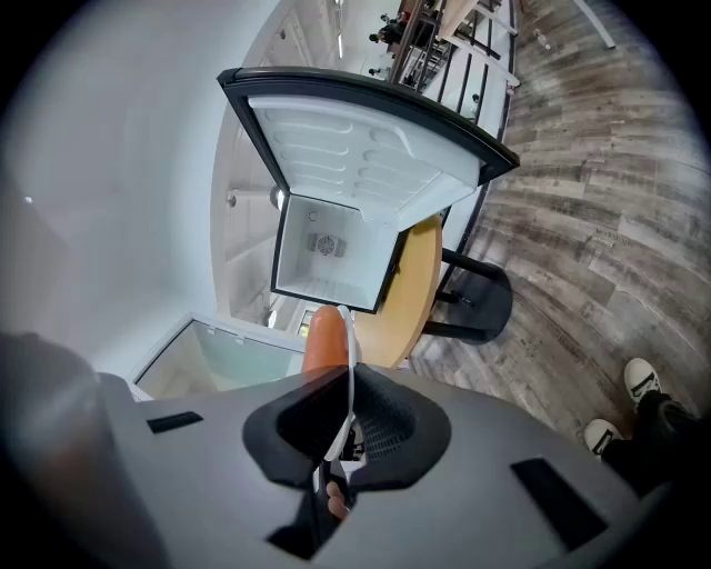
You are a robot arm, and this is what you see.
> Tell me the distance from the viewpoint to point [440, 192]. Reply in plain English.
The camera is 292 millimeters from point [440, 192].
> Tell me the distance from the viewpoint to point [240, 255]. Reply in plain English.
The camera is 3333 millimeters from point [240, 255].
> Tell me the distance from the viewpoint to point [494, 343]. Reply in plain English.
The camera is 790 millimeters from point [494, 343].
> Tell me the distance from the viewpoint to point [358, 176]. Reply in plain English.
The camera is 357 millimeters from point [358, 176].
> Tell me the distance from the viewpoint to point [267, 316]. Reply in plain English.
The camera is 3848 millimeters from point [267, 316].
> Tell me the distance from the viewpoint to point [434, 251]. Reply in plain English.
The camera is 434 millimeters from point [434, 251].
